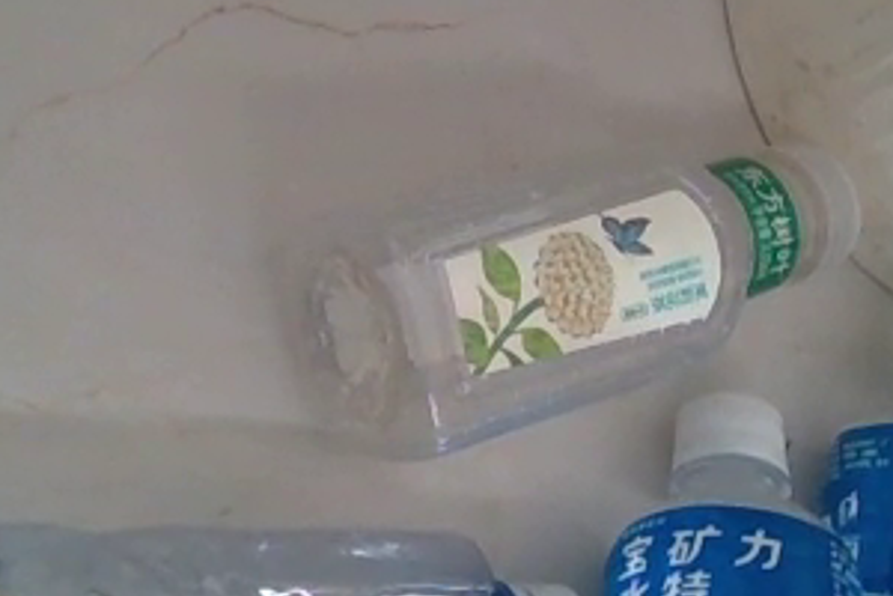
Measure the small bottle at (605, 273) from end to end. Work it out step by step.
Physical span ≈ 15.9 cm
Edge pixels: (319, 372), (851, 189)
Span in pixels = √((851 − 319)² + (372 − 189)²) = 563 px
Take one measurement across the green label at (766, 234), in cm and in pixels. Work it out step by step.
Physical span ≈ 3.6 cm
Edge pixels: (743, 158), (782, 283)
Span in pixels = √((782 − 743)² + (283 − 158)²) = 131 px
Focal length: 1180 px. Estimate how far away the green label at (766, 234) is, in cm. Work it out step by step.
Depth = focal length × physical span / span in pixels = 1180 × 3.6 / 131 = 32.4 cm
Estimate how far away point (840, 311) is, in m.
0.373
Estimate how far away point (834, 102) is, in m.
0.343
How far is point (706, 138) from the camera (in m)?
0.368
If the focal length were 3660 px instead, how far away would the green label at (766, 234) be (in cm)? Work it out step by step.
Depth = focal length × physical span / span in pixels = 3660 × 3.6 / 131 = 100.6 cm
